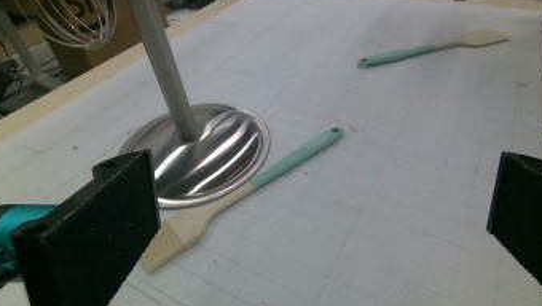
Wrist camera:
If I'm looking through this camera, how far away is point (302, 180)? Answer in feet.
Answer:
1 foot.
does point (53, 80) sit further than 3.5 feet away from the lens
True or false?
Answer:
True.
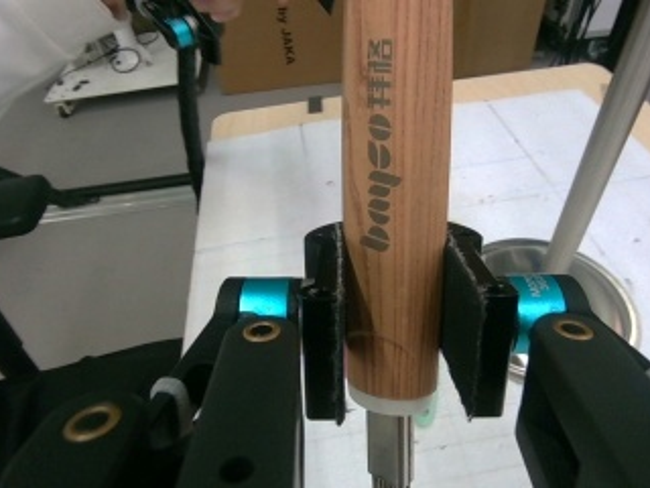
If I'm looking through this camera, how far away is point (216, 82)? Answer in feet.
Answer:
7 feet.
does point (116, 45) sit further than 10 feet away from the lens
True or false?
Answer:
False.
